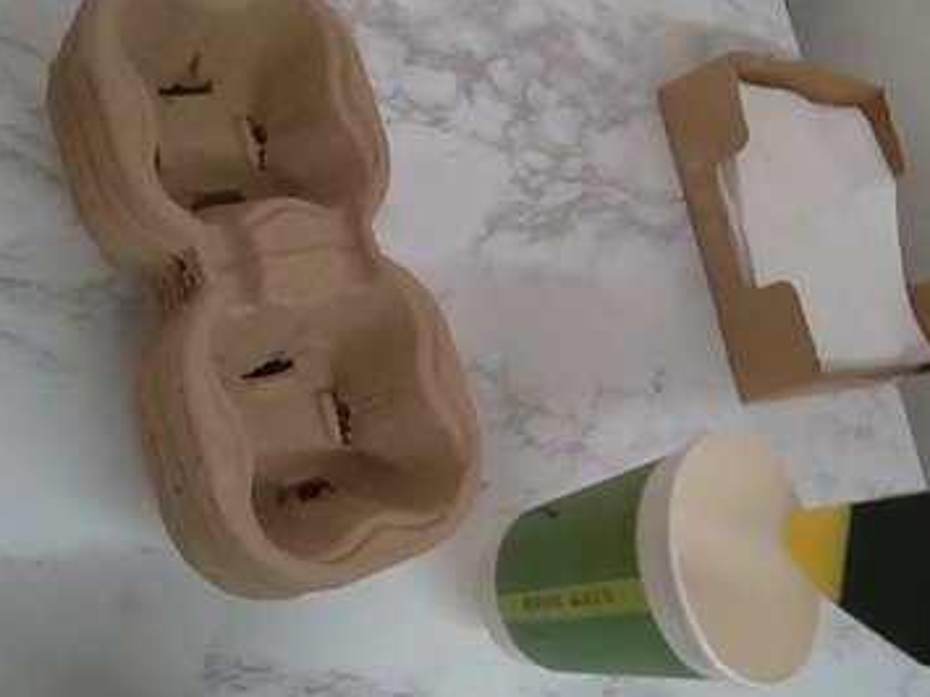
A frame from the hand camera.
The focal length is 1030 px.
Q: How wide is the green cup located at <651, 575> where the fingers would close on it? A rough figure will do. Don't use digits.
A: Seven centimetres
Q: How long is the green cup located at <651, 575>, measured along its longest visible side? A rough figure will do. Don't use digits.
A: Eleven centimetres
